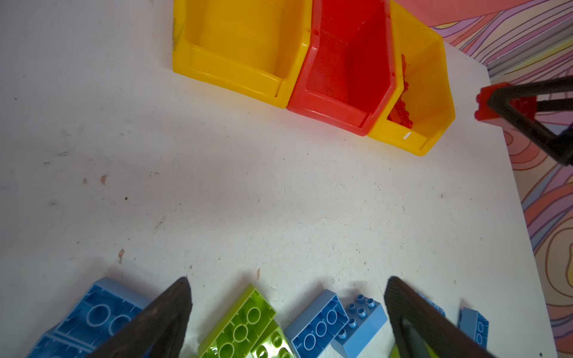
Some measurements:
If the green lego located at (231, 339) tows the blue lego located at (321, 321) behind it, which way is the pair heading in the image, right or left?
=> Left.
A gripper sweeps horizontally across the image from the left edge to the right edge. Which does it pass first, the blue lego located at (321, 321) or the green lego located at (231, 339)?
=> The green lego.
